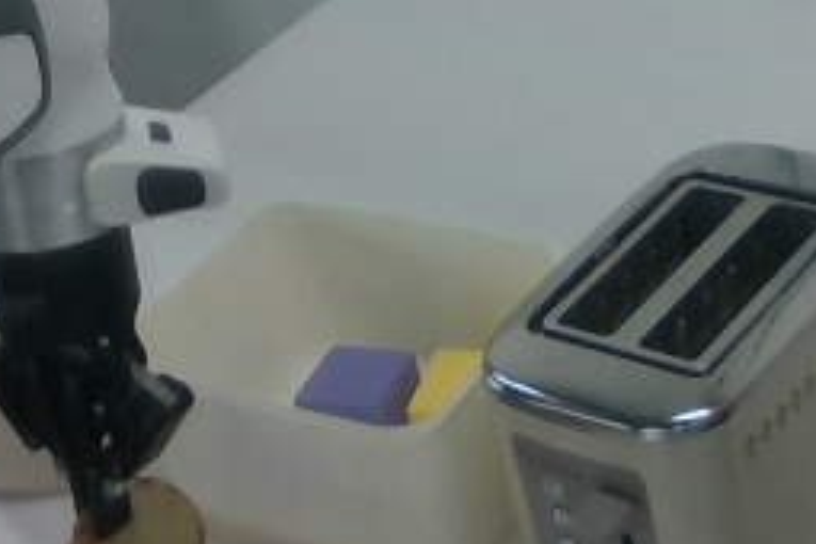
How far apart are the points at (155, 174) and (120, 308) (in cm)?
7.5
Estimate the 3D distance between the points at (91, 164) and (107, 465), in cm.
17.6
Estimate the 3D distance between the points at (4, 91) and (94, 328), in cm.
15.6
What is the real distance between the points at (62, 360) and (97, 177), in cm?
11.6
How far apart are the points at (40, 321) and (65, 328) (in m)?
0.012
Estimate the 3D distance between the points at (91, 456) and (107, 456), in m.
0.008
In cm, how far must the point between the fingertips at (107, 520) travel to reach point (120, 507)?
2.5
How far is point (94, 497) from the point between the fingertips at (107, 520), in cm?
2.7
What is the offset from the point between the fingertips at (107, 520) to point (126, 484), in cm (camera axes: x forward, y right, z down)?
-2.0, 1.3, -2.1
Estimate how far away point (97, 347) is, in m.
0.936
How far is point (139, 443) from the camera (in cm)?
94.8
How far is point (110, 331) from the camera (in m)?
0.929
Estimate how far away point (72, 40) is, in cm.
85.6
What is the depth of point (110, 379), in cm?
94.0
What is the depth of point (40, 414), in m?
0.975
